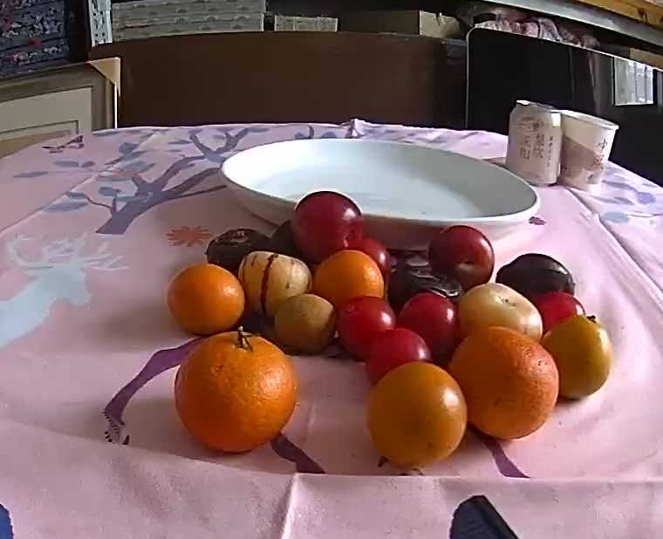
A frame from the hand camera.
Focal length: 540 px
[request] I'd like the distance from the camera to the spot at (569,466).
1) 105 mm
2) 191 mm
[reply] 2)
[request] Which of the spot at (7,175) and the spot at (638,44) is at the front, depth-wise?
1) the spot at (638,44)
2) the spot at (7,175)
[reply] 2)
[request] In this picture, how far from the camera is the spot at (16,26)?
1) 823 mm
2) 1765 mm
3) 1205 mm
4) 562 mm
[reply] 3)
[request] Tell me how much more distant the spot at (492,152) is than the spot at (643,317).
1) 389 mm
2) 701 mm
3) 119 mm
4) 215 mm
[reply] 1)
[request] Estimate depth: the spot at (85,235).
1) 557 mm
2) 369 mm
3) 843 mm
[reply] 2)
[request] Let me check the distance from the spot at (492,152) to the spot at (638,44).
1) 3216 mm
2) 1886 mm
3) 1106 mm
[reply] 3)
